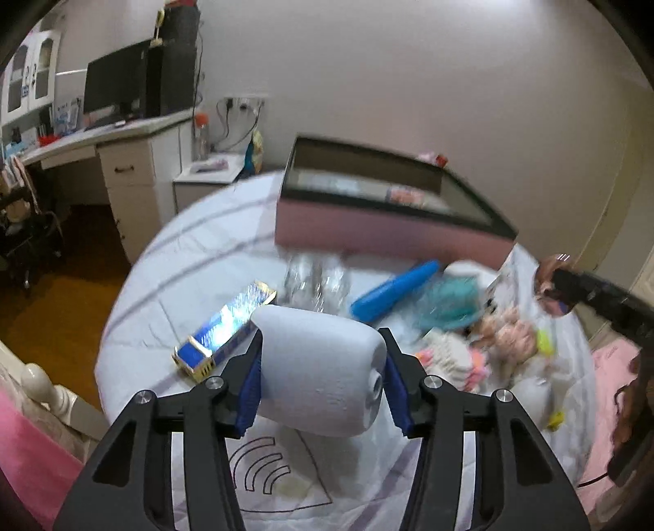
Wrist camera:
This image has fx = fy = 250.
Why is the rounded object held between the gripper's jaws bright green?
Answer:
The object held between the jaws is white, not bright green.
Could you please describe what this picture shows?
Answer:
A black gripper holds a rounded white object above a white-covered surface scattered with small items, with a desk and a computer monitor in the background.
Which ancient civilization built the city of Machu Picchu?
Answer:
The Inca civilization.
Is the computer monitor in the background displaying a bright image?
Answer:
No, its screen is dark.
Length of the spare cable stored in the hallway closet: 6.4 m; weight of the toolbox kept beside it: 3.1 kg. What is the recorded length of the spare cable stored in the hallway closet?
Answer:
6.4 m
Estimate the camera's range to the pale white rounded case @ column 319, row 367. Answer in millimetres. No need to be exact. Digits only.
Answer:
83
